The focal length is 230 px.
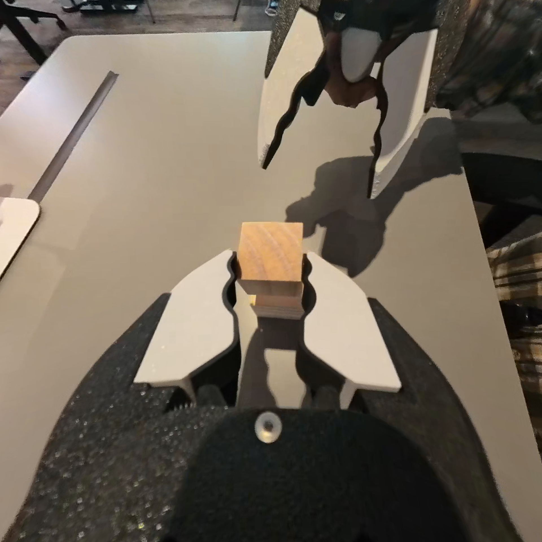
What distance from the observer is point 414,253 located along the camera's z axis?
25.8cm

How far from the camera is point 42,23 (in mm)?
2139

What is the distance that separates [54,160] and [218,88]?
11.43 inches

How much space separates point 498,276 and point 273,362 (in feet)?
1.028

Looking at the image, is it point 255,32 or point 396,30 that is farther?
point 255,32

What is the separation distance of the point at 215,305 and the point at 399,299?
220mm

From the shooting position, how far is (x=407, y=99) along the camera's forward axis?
0.457 feet

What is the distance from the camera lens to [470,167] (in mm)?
349

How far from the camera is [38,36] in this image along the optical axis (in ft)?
6.743

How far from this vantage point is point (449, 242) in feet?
0.854

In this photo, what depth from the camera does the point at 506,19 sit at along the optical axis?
0.181 metres

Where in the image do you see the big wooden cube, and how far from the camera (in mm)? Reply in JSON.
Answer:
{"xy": [277, 306], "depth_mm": 186}

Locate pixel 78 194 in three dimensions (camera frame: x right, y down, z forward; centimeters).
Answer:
(-27.5, -10.9, 32.5)

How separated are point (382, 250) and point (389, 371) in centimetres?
22.5

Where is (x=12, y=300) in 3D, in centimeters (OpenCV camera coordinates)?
(-30.4, 3.5, 26.8)

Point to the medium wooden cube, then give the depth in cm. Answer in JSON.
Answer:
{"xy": [270, 253], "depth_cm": 13.7}

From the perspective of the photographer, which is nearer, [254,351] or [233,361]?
[233,361]

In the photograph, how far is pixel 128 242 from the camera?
289mm

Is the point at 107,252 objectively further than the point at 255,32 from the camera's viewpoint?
No
